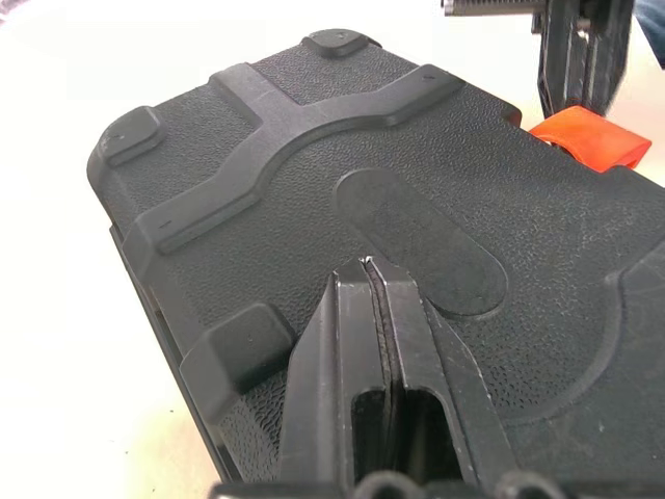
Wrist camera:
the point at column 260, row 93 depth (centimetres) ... 16.5
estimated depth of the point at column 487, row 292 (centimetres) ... 10.5
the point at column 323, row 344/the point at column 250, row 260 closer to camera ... point at column 323, row 344
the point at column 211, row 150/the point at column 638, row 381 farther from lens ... point at column 211, row 150
